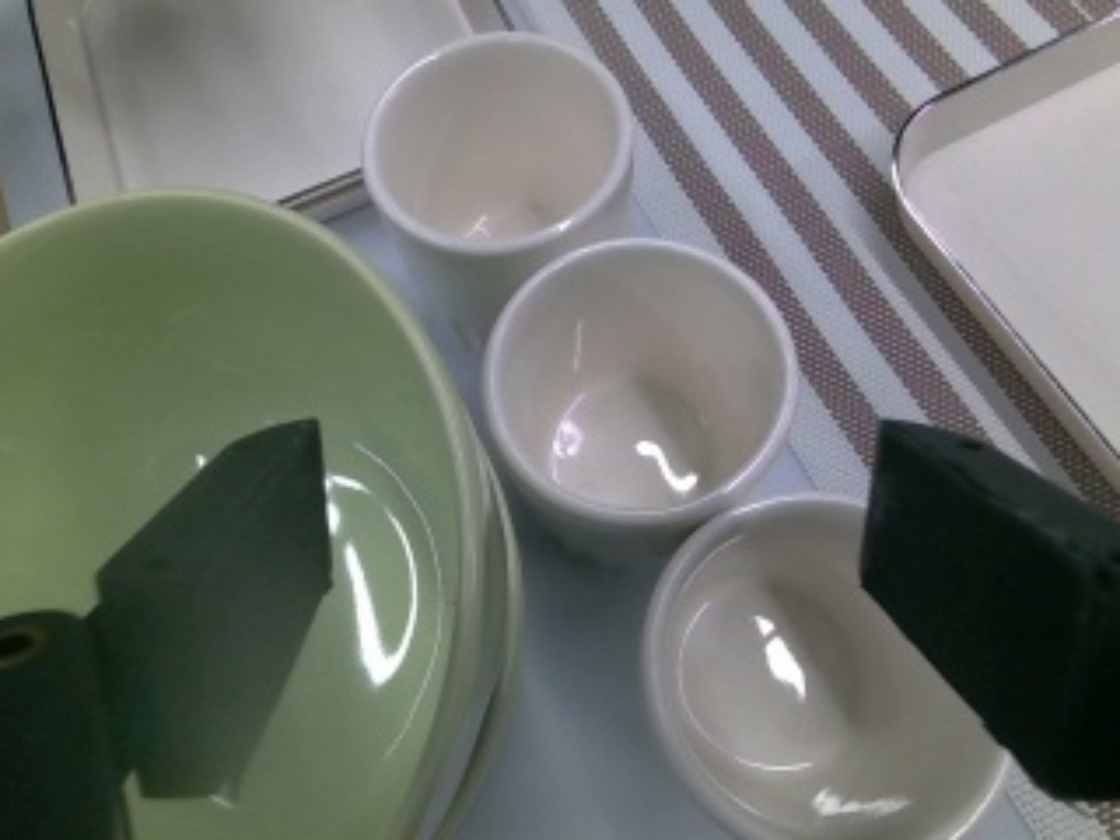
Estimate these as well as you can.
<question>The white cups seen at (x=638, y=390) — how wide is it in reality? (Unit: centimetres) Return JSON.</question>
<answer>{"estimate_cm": 6.3}</answer>
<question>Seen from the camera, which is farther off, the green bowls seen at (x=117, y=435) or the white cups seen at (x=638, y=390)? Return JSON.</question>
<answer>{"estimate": "white cups"}</answer>
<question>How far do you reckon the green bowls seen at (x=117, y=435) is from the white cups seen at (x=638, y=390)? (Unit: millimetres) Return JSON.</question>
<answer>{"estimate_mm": 130}</answer>
